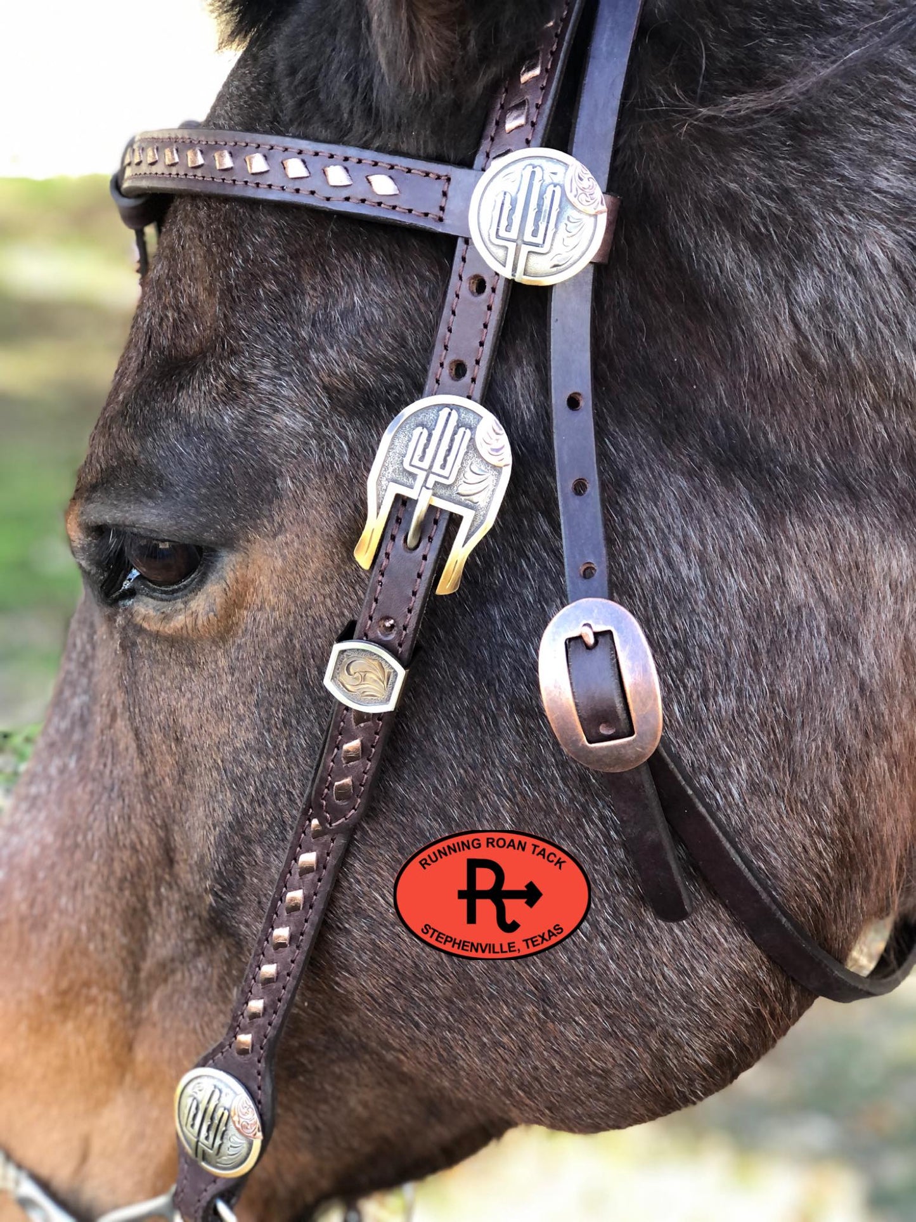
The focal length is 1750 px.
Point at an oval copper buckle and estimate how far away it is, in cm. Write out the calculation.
Location: (631, 680)
Endpoints: (579, 599), (623, 771)
Size in the image = sqrt((623 - 579)^2 + (771 - 599)^2) = 178 px
Actual size: about 5.2 cm
Depth = focal length * actual size / size in the image = 1750 * 5.2 / 178 = 51.1 cm
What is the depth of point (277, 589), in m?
0.547
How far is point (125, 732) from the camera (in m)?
0.602
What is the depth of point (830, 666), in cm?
53.7
